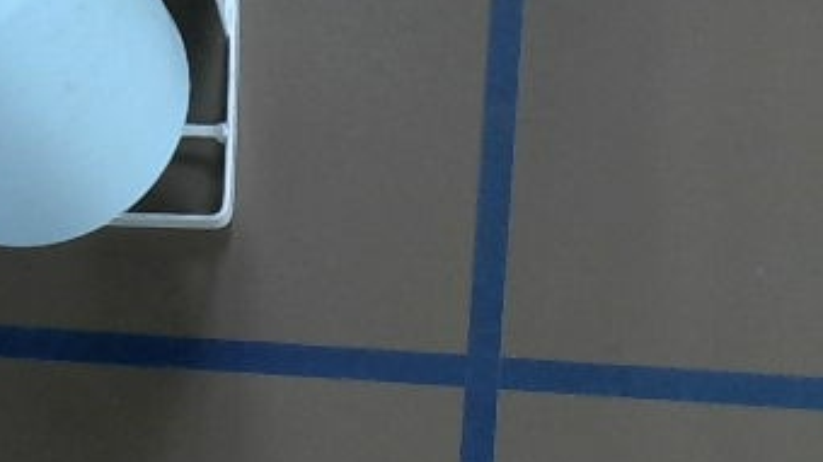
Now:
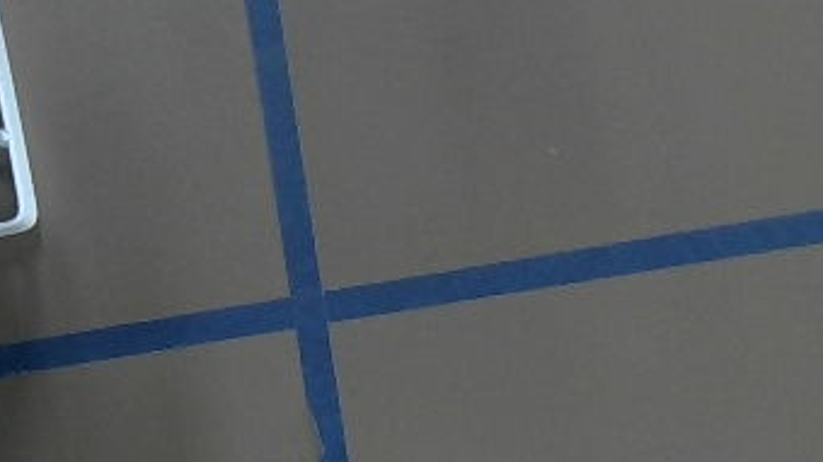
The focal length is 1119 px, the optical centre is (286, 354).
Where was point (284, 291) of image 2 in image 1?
[462, 347]
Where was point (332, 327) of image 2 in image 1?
[502, 394]
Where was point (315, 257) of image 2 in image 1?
[501, 322]
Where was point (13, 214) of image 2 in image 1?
[213, 209]
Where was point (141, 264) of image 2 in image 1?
[324, 288]
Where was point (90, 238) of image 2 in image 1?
[280, 250]
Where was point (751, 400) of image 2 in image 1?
out of view
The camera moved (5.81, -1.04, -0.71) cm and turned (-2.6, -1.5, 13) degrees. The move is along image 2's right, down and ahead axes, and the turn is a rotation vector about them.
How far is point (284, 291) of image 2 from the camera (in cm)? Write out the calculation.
Same point in image 1: (462, 347)
Lens distortion: small
With the camera's turn undone = (462, 347) rotated by (2.6, 1.5, -13) degrees = (480, 253)
Shift in x = 480 - 284 = 196 px
Pixels from centre = 480 - 286 = 194 px
Depth = (focal length * move right - pixels from centre * move ahead) / shift = (1119 * 5.81 - 194 * (-0.71)) / 196 = (6501.39 - (-137.74)) / 196 = 6639.13 / 196 = 33.9 cm
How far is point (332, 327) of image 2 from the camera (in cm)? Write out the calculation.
Same point in image 1: (502, 394)
Lens distortion: small
With the camera's turn undone = (502, 394) rotated by (2.6, 1.5, -13) degrees = (530, 290)
Shift in x = 530 - 332 = 198 px
Pixels from centre = 530 - 286 = 244 px
Depth = (focal length * move right - pixels from centre * move ahead) / shift = (1119 * 5.81 - 244 * (-0.71)) / 198 = (6501.39 - (-173.24)) / 198 = 6674.63 / 198 = 33.7 cm
